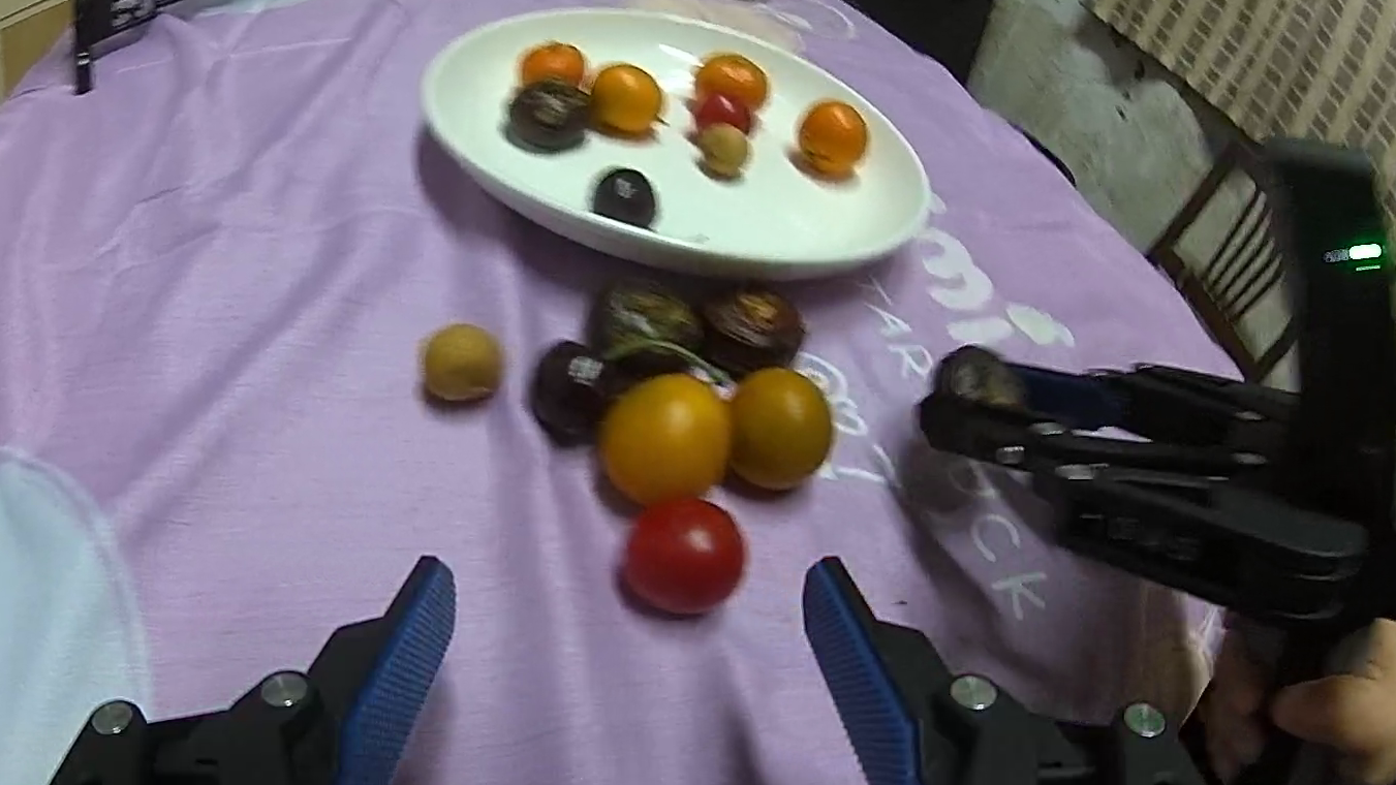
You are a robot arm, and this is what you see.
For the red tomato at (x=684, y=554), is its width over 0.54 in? Yes
